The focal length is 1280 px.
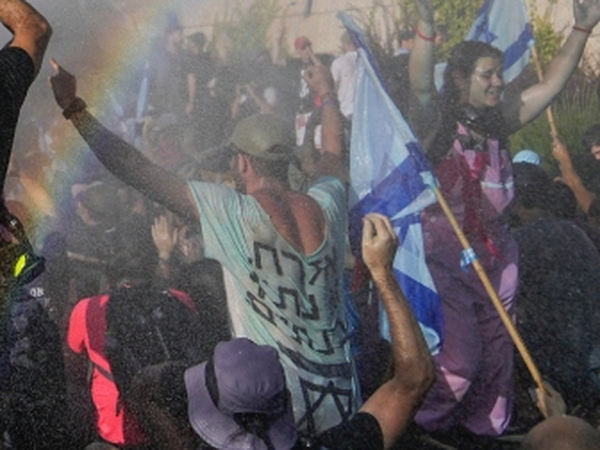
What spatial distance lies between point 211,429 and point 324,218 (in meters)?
1.12

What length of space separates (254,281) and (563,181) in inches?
167

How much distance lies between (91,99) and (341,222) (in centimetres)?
766

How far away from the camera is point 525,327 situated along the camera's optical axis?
591cm

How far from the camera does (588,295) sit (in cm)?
590

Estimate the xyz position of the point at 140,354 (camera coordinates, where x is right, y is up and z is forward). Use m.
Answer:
(-0.56, -0.45, 4.49)

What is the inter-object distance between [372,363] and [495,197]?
944 mm

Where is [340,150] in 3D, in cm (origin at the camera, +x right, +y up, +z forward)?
(24, 47, 834)

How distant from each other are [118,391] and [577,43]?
2.77m

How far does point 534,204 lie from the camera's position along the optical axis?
21.8 feet

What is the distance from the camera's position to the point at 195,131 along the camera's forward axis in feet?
36.1

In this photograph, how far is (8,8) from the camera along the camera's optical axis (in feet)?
11.6

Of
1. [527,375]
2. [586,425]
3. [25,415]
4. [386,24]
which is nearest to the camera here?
[586,425]

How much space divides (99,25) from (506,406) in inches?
474

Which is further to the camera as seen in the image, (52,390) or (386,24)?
(386,24)

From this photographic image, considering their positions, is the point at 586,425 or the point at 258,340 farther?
the point at 258,340

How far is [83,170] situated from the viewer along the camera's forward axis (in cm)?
746

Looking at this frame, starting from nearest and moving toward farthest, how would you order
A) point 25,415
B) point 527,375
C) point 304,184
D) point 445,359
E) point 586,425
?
point 586,425 → point 25,415 → point 445,359 → point 527,375 → point 304,184

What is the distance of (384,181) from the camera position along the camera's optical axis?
16.3 ft

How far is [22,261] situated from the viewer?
357cm

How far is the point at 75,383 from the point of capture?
423cm

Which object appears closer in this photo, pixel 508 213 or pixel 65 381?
pixel 65 381

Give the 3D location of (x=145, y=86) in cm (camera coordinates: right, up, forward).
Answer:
(-126, 114, 1050)
